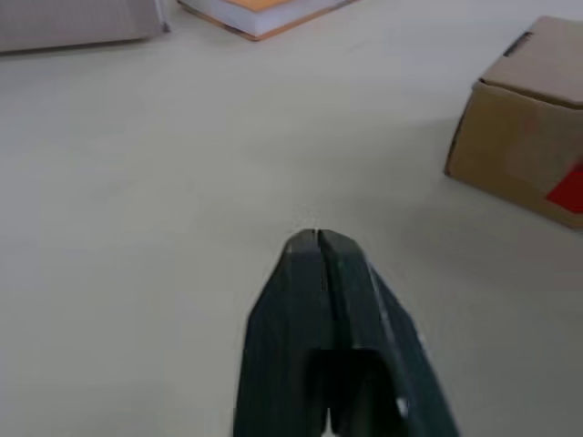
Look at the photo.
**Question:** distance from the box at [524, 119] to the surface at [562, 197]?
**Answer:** About 4.6cm.

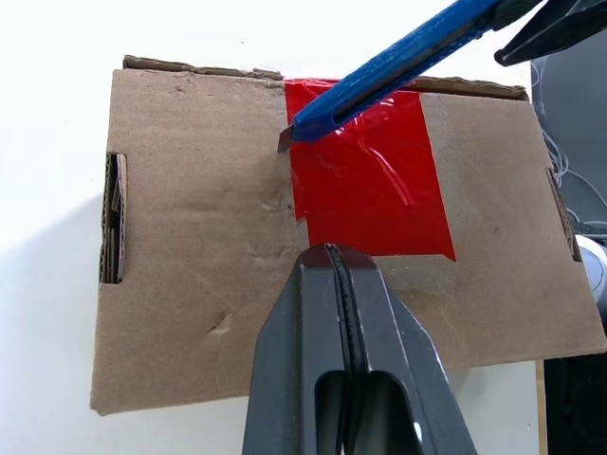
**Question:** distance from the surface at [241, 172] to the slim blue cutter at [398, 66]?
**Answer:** About 5.0cm.

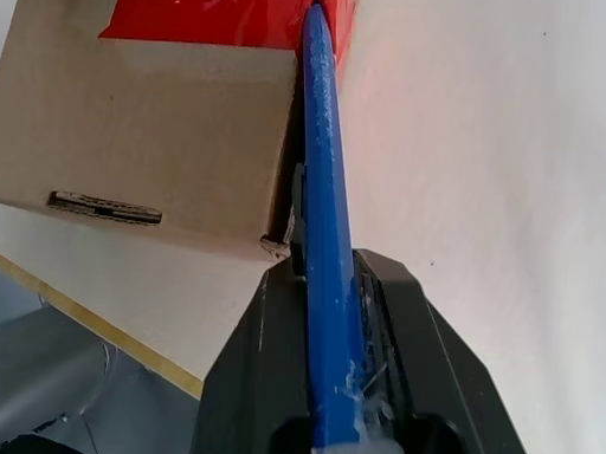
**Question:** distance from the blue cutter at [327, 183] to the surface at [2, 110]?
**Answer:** About 9.0cm.

